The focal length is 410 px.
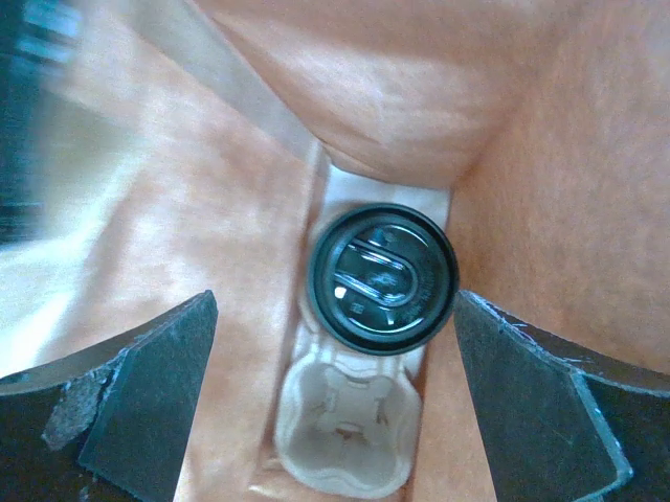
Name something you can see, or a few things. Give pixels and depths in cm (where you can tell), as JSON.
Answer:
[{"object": "carrier", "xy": [340, 438], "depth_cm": 34.6}, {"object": "lidded cup", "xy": [382, 278]}]

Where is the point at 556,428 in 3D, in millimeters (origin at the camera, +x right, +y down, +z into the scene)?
(44, 36, 80)

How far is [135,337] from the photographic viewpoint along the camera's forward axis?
0.100 m

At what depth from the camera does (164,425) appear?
10.5 cm

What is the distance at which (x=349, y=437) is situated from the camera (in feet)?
1.135

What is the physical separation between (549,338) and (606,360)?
15mm

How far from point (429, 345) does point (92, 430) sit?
28.4cm

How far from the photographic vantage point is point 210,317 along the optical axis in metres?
0.144

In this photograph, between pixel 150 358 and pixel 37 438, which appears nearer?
pixel 37 438

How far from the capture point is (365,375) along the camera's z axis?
0.343 m

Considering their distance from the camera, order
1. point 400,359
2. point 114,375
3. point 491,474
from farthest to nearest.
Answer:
point 400,359
point 491,474
point 114,375

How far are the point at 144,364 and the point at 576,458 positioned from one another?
0.303 feet

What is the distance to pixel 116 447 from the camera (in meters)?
0.083

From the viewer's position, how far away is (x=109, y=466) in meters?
0.080

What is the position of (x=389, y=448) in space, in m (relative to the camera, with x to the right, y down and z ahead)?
(0.045, 0.166, 0.337)

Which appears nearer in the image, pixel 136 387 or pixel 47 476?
pixel 47 476

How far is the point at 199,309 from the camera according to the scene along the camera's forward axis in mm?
132

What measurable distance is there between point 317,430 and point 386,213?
0.197 metres
